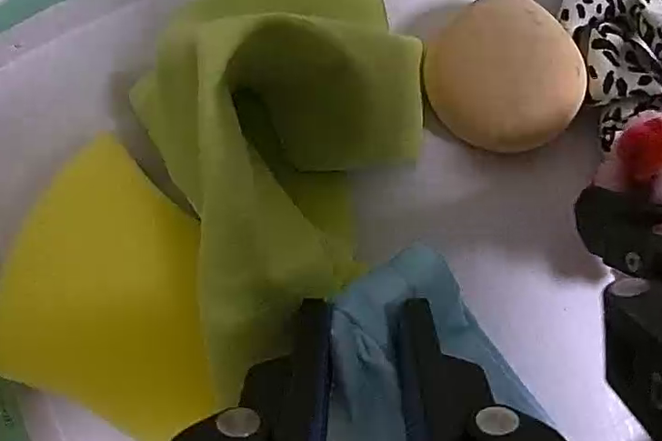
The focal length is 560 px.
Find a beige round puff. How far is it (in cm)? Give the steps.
Location: (504, 73)
Opposite edges: (448, 19), (559, 135)
Size in the image = sqrt((559 - 448)^2 + (135 - 19)^2) = 161 px
Real size: about 4.9 cm
Distance from the camera = focal length * real size / size in the image = 560 * 4.9 / 161 = 17.0 cm
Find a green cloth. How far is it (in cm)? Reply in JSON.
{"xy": [288, 86], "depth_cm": 13.9}
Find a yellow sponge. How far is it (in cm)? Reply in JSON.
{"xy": [88, 305], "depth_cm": 12.6}
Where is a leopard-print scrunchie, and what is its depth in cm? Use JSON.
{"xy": [643, 41], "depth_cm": 15.7}
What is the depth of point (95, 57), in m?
0.18
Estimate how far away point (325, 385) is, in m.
0.09
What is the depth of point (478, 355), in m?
0.13
